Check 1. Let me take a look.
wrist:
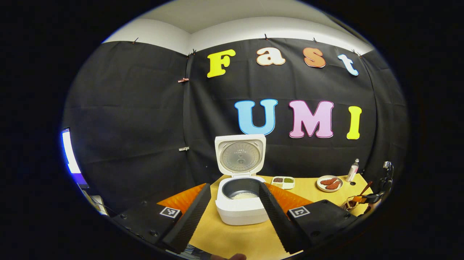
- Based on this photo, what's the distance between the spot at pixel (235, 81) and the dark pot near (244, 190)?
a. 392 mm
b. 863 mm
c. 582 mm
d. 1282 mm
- b
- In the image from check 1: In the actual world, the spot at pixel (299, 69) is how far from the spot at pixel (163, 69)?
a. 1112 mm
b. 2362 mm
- a
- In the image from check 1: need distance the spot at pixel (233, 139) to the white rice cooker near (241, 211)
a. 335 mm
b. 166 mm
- a
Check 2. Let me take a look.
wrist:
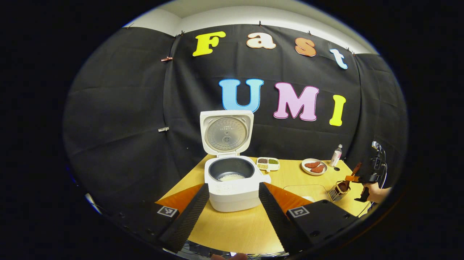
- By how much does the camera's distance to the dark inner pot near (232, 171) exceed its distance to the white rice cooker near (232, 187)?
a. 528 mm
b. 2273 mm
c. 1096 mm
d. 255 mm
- d
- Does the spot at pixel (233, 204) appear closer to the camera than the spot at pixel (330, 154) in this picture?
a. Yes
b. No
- a
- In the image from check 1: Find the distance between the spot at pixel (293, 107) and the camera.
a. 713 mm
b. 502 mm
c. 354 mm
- a
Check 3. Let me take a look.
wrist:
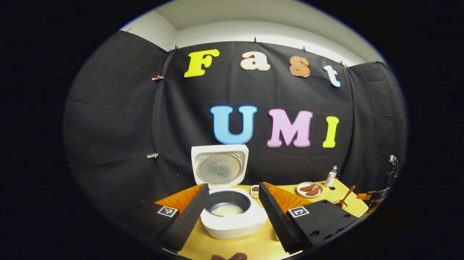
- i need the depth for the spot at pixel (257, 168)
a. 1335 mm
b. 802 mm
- b
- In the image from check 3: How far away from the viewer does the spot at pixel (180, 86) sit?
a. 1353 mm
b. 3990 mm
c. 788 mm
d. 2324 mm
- c
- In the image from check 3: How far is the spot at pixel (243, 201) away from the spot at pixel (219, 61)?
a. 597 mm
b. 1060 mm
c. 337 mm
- b
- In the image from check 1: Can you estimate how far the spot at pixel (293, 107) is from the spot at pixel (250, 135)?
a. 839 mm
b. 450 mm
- b
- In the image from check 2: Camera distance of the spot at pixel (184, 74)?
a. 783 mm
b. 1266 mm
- a
